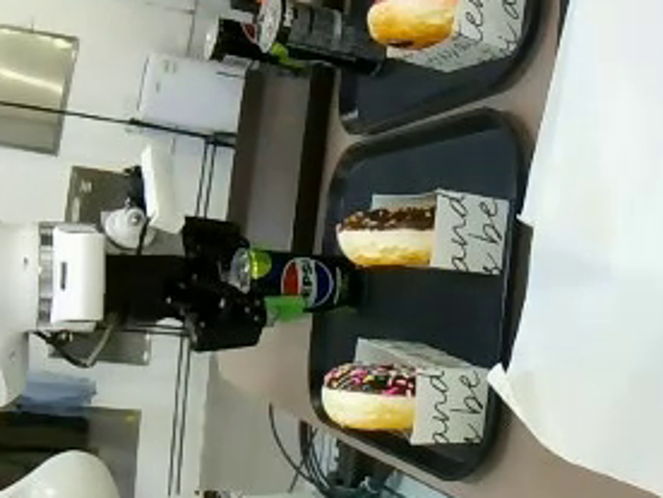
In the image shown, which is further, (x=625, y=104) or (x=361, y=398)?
(x=361, y=398)

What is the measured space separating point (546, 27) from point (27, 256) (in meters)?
0.385

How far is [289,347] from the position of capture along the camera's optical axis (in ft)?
2.871

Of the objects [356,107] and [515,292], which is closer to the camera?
[515,292]

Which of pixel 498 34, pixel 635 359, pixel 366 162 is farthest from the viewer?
pixel 366 162

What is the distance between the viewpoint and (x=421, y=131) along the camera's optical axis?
66.4 cm

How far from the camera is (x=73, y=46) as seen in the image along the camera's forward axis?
3.561 meters

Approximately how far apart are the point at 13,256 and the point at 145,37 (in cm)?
323.2

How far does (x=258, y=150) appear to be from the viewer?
3.148 feet

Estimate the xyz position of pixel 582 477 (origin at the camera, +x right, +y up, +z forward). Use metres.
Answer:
(0.138, -0.127, 0.461)

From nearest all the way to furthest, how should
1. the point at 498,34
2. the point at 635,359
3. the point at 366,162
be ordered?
1. the point at 635,359
2. the point at 498,34
3. the point at 366,162

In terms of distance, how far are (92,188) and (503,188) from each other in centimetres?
327.3

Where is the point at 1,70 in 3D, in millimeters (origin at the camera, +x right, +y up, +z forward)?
(-1400, 744, 3479)

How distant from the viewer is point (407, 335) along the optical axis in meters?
0.644

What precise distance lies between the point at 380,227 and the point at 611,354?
8.46 inches

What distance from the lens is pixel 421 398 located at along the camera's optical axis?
21.30 inches

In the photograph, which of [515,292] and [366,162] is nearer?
[515,292]

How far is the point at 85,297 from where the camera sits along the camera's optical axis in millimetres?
592

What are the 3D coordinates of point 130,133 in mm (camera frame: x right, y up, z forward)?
(-860, 490, 3660)

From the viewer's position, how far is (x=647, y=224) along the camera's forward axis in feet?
1.365

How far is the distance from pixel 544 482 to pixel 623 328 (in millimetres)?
122

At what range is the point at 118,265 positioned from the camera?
0.617 metres

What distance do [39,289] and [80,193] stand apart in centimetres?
314.4
